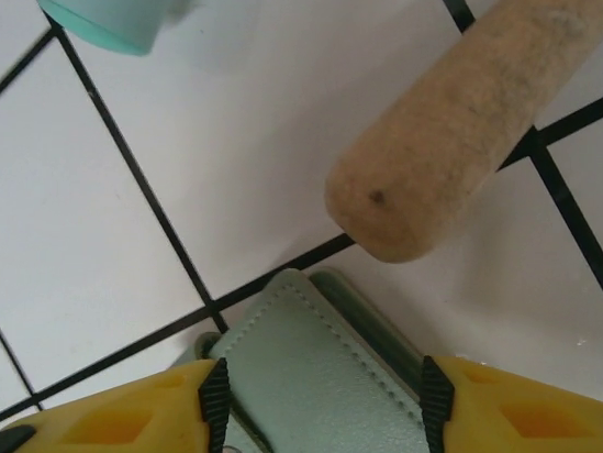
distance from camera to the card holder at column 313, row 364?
About 12.2 cm.

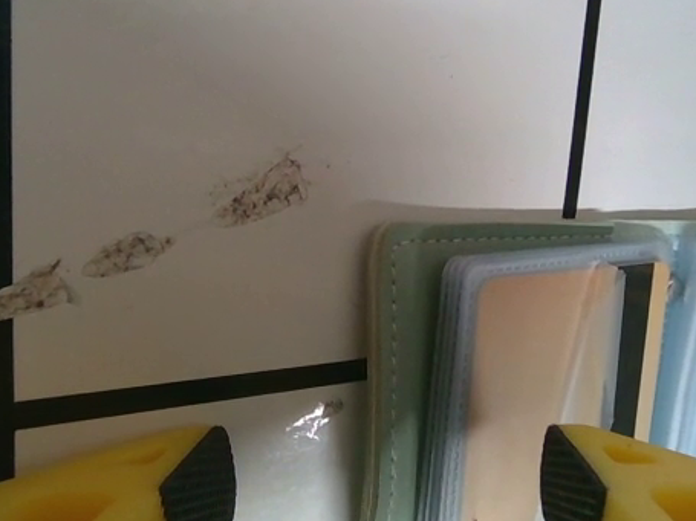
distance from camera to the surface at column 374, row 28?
About 9.3 cm.

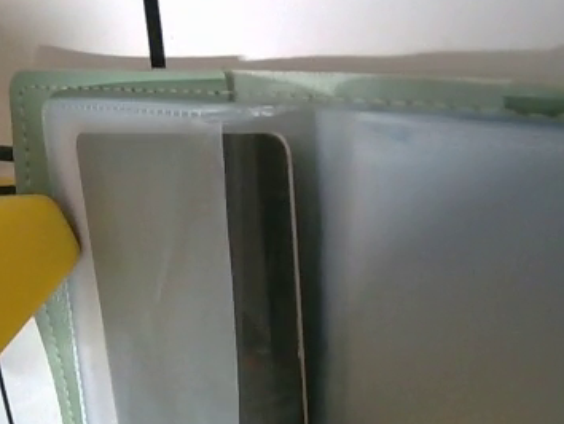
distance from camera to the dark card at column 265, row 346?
About 9.5 cm.

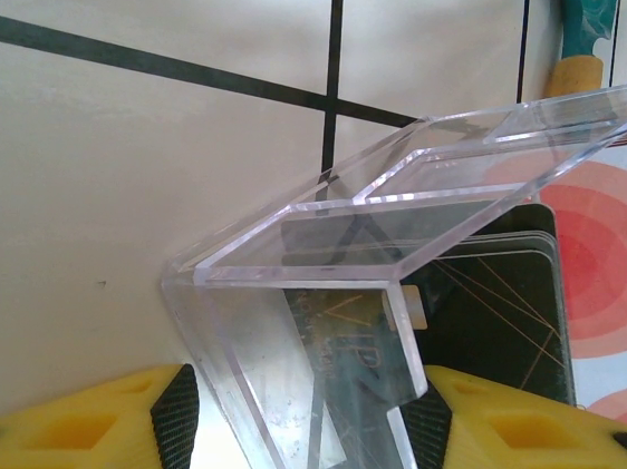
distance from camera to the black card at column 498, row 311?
About 8.5 cm.

